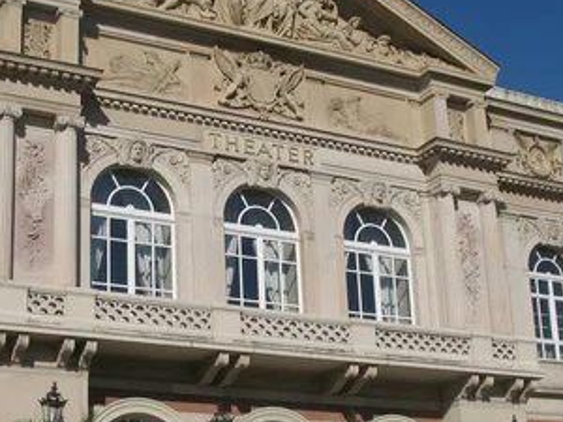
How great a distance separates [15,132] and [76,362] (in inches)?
207

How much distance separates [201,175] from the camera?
27.5m

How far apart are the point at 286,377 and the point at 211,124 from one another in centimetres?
638

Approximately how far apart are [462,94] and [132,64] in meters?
9.66

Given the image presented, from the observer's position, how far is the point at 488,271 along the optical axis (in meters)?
30.6

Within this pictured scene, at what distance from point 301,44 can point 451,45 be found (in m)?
4.97

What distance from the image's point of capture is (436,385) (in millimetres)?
28999

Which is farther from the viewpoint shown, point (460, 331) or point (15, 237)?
point (460, 331)

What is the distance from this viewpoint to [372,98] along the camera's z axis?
102ft

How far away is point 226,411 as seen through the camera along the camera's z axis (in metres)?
25.9

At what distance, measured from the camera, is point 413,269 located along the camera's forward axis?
3025cm

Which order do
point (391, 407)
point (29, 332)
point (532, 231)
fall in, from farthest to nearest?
point (532, 231), point (391, 407), point (29, 332)

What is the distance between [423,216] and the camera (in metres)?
30.7

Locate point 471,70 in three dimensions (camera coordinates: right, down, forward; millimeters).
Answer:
(5270, -3891, 32756)

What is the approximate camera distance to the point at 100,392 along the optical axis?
24.5 m

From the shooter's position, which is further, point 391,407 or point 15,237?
point 391,407

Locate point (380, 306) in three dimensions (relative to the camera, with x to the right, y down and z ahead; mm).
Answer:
(2501, 2439, 29459)

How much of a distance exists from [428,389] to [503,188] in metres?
7.15

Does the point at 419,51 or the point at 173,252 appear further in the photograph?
the point at 419,51

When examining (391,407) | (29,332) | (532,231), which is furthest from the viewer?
(532,231)

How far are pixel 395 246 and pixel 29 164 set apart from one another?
10.3m

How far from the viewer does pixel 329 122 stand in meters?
30.2

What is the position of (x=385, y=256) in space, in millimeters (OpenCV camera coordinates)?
(2688, 1173, 30065)
